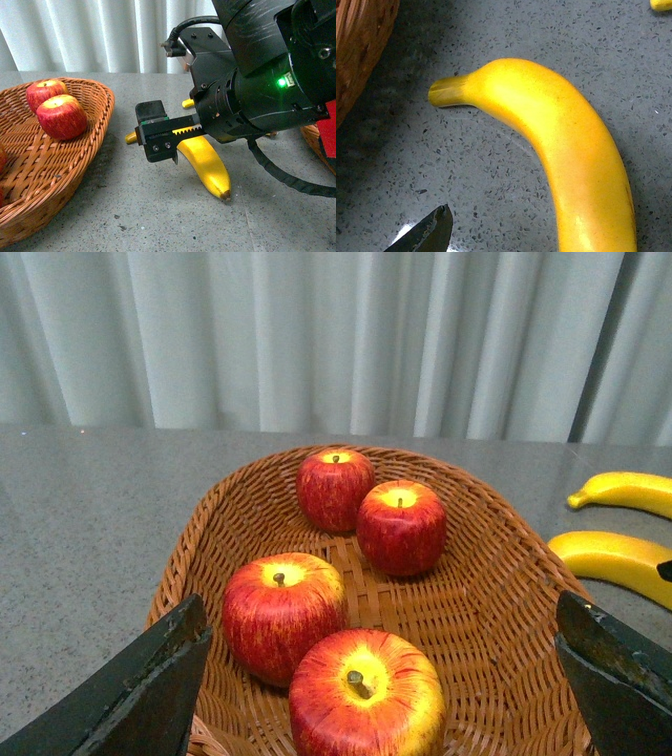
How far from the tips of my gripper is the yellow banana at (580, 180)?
Approximately 2.4 centimeters.
